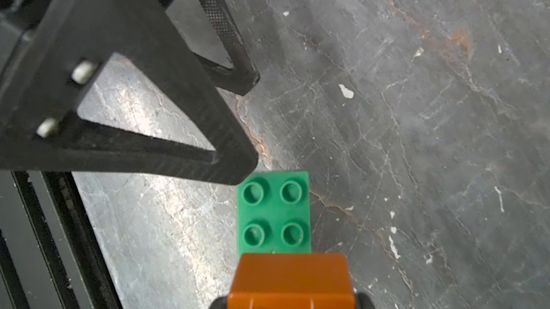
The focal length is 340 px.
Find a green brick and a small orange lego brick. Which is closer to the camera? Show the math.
Green brick: pixel (273, 193), depth ≈ 14.3 cm
Small orange lego brick: pixel (290, 295), depth ≈ 8.3 cm
Depths: 8.3 < 14.3
Closer: small orange lego brick
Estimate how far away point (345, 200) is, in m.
0.218
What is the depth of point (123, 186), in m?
0.223
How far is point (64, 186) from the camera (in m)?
0.228
